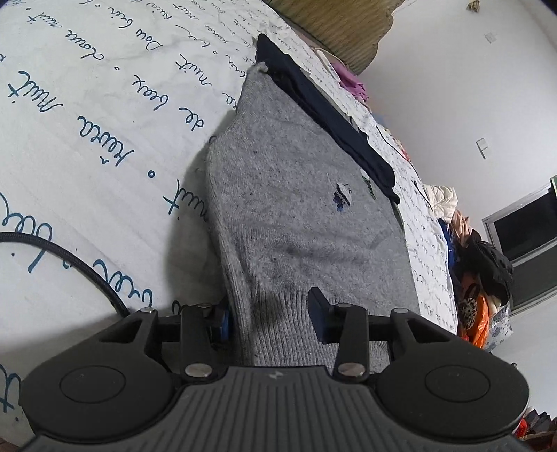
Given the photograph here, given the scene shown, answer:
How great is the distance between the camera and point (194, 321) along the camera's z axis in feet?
0.288

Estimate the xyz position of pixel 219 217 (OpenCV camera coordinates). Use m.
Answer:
(-0.033, -0.009, 0.154)

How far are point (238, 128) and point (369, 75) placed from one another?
7.735ft

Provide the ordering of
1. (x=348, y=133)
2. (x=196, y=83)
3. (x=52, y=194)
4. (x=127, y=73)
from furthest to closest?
(x=348, y=133) → (x=196, y=83) → (x=127, y=73) → (x=52, y=194)

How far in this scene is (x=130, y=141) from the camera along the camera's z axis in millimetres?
139

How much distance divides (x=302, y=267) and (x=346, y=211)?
14.7 centimetres

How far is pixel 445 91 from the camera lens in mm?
1633

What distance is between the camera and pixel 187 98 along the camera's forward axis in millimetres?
192

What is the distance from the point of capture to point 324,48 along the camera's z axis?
135.4 centimetres

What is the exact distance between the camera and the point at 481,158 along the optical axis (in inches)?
64.88

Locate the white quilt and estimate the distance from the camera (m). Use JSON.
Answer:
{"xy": [87, 146], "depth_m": 0.115}

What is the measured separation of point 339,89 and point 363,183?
0.458 m

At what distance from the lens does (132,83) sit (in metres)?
0.151

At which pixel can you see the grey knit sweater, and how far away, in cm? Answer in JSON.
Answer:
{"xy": [296, 209], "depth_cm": 22.5}

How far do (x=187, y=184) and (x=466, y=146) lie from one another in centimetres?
238.3

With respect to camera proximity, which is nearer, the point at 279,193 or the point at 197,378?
the point at 197,378

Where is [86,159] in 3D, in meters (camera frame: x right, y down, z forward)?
(-0.104, -0.040, 0.113)

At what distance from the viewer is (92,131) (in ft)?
0.391

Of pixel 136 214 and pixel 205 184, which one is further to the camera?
pixel 205 184
